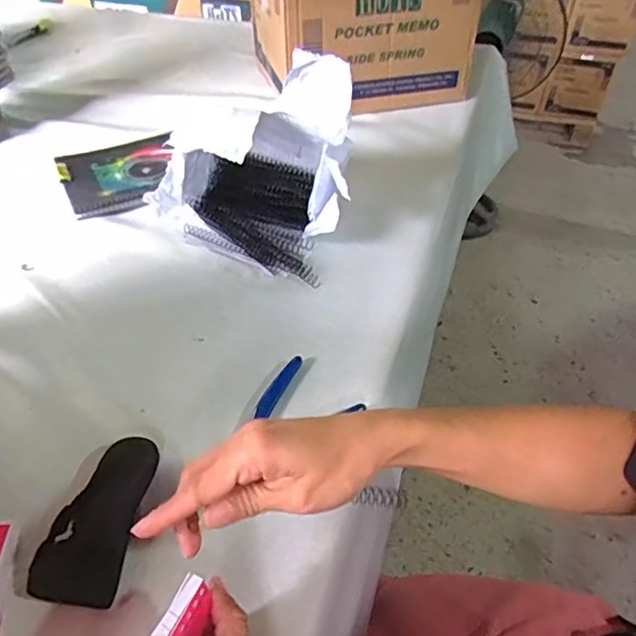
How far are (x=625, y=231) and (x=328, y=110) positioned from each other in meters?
1.72

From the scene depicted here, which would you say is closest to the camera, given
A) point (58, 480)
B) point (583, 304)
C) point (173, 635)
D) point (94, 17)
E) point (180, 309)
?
point (173, 635)

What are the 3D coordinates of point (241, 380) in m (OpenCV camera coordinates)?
(-0.068, 0.056, 0.491)

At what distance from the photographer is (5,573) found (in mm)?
365

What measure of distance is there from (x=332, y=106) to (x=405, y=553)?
96.1 centimetres

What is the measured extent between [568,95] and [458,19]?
1783mm

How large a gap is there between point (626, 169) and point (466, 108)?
1.70 m

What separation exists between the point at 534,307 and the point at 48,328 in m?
1.49

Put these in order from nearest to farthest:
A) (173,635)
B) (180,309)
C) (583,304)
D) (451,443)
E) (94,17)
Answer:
(173,635)
(451,443)
(180,309)
(94,17)
(583,304)

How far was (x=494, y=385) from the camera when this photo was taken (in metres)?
1.52

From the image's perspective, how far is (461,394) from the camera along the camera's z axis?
1503 millimetres

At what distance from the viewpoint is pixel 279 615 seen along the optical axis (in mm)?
353

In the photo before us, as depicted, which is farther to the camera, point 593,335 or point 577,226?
point 577,226

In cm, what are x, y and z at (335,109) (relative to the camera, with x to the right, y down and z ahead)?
(1.8, -22.0, 58.4)

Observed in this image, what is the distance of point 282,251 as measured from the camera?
0.61 metres

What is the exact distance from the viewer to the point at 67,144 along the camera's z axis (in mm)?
798

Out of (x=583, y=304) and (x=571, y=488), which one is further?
(x=583, y=304)

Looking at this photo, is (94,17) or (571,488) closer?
(571,488)

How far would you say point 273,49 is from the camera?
2.785 ft

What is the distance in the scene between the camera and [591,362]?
1559mm

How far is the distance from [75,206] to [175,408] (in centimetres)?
34.7

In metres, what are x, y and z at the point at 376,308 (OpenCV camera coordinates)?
(0.060, -0.009, 0.565)

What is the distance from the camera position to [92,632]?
348mm
